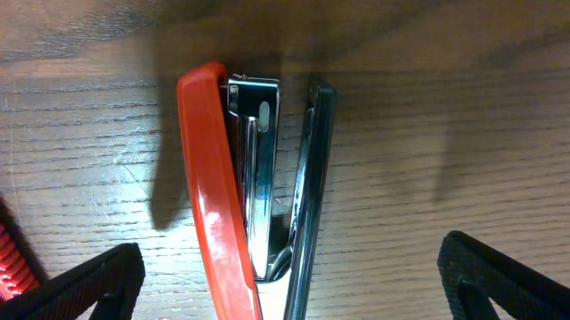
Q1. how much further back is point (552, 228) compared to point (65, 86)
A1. Roughly 2.9 cm.

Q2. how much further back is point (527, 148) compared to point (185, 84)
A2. Roughly 3.0 cm.

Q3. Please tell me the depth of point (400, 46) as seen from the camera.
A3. Roughly 8.5 cm.

